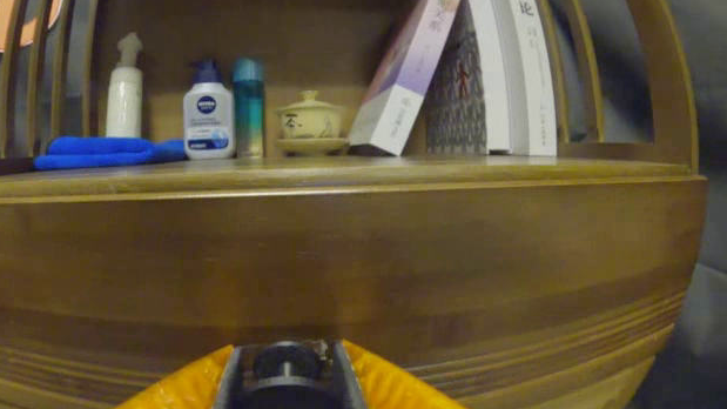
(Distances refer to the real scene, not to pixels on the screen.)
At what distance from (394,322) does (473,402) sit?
0.255ft

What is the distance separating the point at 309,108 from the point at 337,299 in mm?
295

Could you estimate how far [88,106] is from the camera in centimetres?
37.6

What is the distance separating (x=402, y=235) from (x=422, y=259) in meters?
0.014

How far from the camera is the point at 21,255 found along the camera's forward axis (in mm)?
107

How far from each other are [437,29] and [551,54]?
0.409 feet

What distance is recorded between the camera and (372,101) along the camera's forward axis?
1.254ft

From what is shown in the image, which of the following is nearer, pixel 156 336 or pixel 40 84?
pixel 156 336

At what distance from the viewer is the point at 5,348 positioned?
0.352 feet

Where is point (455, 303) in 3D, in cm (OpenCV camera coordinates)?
(3.9, 4.6, 14.9)

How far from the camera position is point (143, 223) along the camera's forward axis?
11.8 centimetres

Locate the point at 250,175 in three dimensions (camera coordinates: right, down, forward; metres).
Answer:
(-0.039, -0.012, 0.128)

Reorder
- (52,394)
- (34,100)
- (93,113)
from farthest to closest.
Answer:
(93,113) > (34,100) > (52,394)

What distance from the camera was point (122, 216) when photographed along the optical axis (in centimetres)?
11.5

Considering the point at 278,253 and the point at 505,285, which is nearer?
the point at 278,253

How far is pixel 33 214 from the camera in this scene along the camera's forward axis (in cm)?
10.6

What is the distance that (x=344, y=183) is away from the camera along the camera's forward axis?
134 millimetres

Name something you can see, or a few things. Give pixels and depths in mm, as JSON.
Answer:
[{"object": "folded blue cloth", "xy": [100, 151], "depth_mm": 290}, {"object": "dark round knob", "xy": [287, 400], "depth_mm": 98}, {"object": "countertop", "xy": [465, 173], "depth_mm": 143}, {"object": "white-and-blue lotion bottle", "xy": [208, 111], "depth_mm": 397}, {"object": "white spray bottle", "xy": [126, 88], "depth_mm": 369}, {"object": "small lidded teacup", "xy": [310, 122], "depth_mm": 388}]
